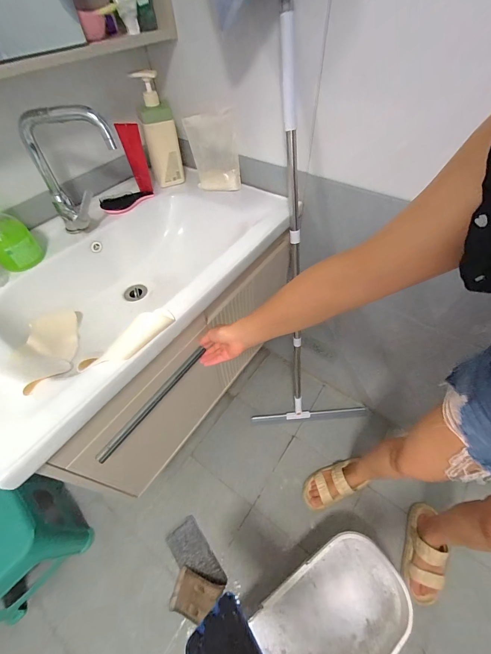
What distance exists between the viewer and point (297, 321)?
0.436 m

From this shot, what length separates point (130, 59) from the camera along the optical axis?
22.07 inches

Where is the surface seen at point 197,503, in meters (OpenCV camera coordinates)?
(-0.167, 0.609, 0.971)

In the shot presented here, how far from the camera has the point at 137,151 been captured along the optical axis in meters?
0.709

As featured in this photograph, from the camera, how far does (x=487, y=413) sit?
0.446 meters

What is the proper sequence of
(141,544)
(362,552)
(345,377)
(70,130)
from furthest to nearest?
1. (345,377)
2. (141,544)
3. (362,552)
4. (70,130)

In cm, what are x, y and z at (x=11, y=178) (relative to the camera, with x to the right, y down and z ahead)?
(-49.4, -31.3, 59.4)

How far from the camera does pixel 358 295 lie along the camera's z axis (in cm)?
35.8

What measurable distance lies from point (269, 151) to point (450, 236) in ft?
2.063

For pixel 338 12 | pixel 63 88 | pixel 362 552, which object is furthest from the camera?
pixel 362 552

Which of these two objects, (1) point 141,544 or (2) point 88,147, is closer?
(2) point 88,147

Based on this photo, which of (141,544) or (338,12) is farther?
(141,544)

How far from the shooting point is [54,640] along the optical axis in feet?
2.551

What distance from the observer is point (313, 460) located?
1.061m

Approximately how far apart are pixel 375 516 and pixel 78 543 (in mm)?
938

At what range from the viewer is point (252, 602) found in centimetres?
78.1

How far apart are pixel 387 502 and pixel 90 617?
3.164 feet

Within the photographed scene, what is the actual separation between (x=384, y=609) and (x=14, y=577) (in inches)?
37.10

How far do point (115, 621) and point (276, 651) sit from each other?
0.471 metres

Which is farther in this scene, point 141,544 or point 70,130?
point 141,544

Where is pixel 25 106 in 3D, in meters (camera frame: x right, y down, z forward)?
(-0.375, -0.376, 0.479)

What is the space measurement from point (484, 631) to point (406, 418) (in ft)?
1.848

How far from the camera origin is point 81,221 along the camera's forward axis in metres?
0.616
